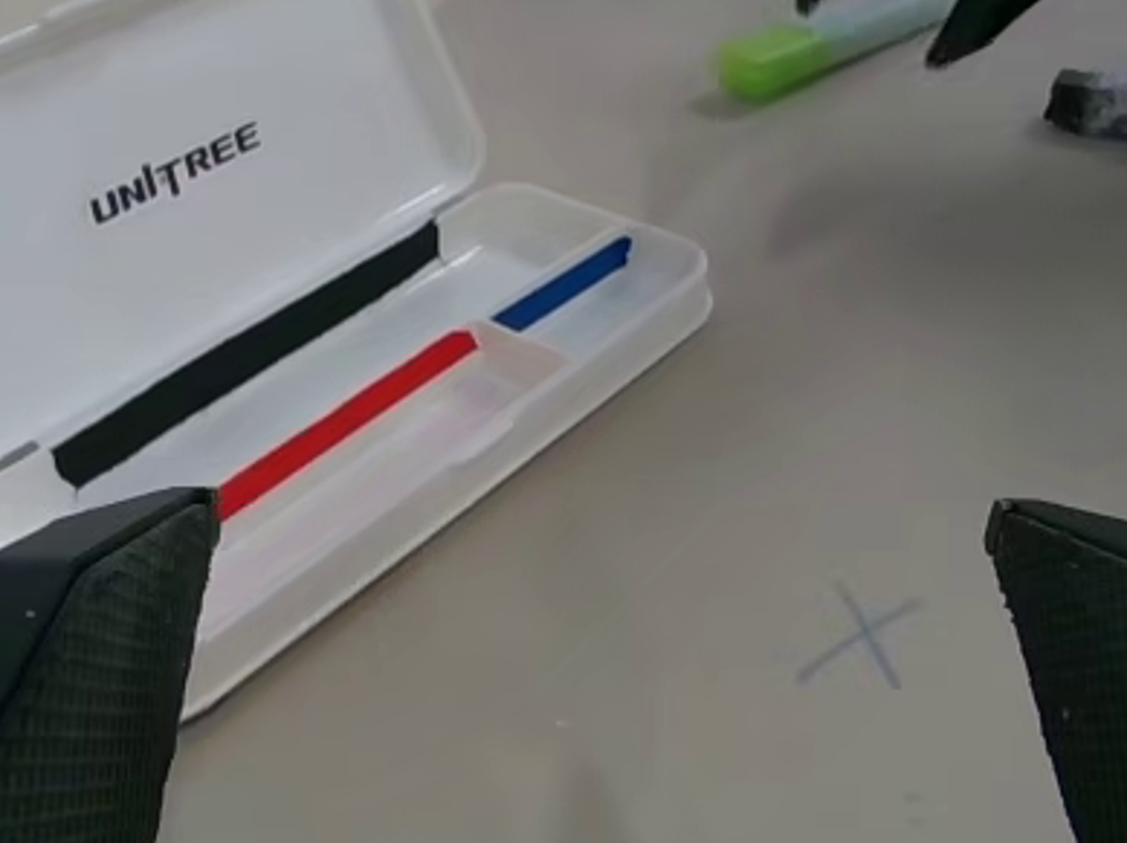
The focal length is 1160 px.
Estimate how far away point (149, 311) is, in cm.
28.5
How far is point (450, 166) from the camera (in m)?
0.337
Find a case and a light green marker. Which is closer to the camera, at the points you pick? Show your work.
Case: at (166, 238), depth: about 28.3 cm
Light green marker: at (777, 59), depth: about 40.7 cm
Depths: 28.3 < 40.7
Closer to the camera: case
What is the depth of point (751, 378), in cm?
30.1
